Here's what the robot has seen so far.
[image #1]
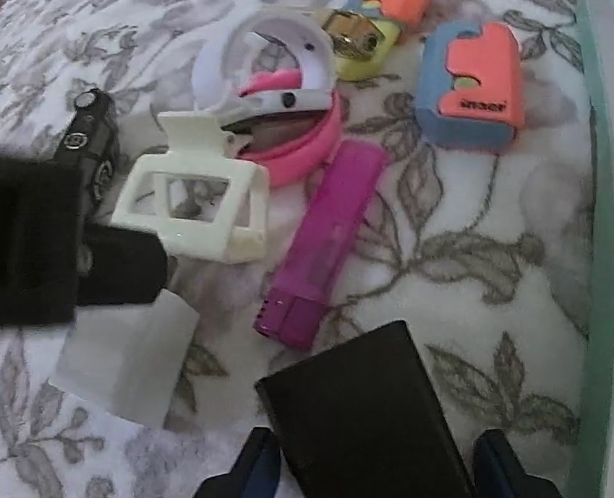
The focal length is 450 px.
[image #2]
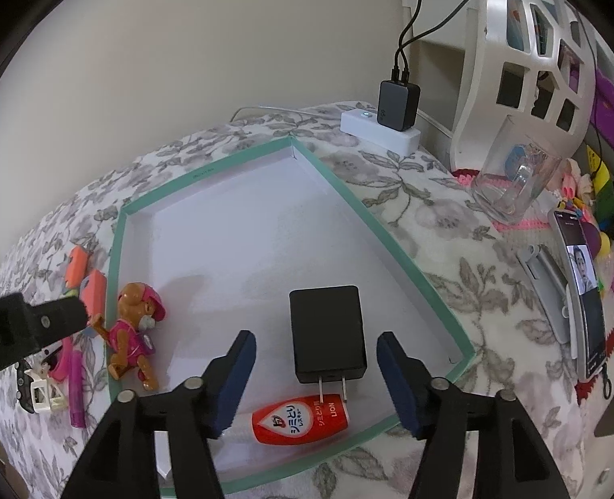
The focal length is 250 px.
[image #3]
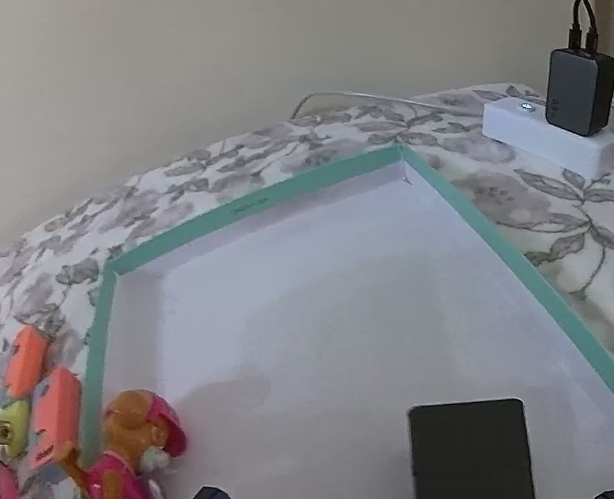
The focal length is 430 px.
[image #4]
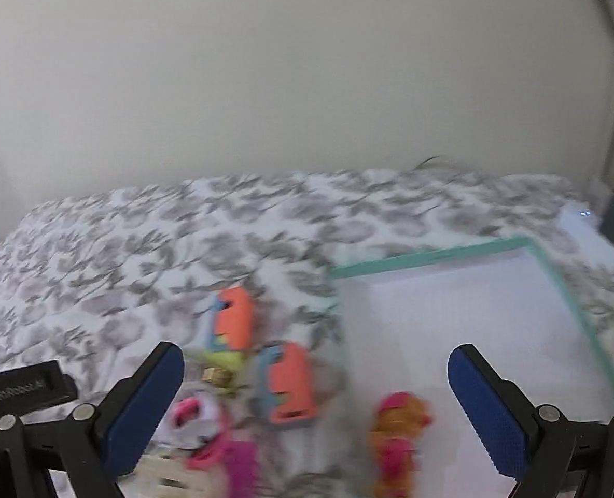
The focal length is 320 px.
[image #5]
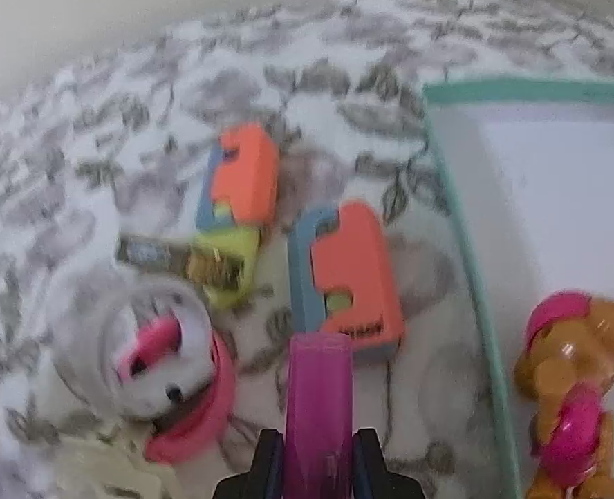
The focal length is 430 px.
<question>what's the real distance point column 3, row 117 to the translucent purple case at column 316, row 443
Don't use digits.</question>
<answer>sixty-five centimetres</answer>
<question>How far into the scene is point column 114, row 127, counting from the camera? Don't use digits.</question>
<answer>thirty-four centimetres</answer>
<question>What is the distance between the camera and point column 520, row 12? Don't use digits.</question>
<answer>thirty-two centimetres</answer>
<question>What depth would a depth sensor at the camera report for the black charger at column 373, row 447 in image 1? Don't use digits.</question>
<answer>nine centimetres</answer>
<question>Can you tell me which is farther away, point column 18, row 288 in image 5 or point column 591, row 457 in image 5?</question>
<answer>point column 18, row 288 in image 5</answer>
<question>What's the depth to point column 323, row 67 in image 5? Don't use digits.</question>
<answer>thirty centimetres</answer>
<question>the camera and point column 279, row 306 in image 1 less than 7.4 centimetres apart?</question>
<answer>no</answer>
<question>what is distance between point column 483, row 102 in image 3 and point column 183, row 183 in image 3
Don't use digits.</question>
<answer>thirty-three centimetres</answer>
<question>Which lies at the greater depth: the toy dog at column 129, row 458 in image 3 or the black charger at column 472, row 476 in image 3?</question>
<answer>the toy dog</answer>
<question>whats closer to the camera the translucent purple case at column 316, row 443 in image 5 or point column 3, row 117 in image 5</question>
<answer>the translucent purple case at column 316, row 443 in image 5</answer>
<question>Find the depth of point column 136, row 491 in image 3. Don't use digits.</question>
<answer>fifteen centimetres</answer>
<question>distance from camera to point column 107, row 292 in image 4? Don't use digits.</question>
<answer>thirty-six centimetres</answer>
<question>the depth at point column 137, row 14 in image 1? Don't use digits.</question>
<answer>thirty-one centimetres</answer>
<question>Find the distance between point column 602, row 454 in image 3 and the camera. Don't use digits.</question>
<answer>twelve centimetres</answer>
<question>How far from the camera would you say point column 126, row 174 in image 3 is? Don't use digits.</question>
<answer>fifty-four centimetres</answer>
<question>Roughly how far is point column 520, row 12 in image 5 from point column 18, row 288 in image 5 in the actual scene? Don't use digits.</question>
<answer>forty-seven centimetres</answer>
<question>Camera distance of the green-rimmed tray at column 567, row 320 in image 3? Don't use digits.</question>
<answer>fifteen centimetres</answer>
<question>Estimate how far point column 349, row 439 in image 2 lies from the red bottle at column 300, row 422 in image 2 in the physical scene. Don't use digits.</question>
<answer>three centimetres</answer>
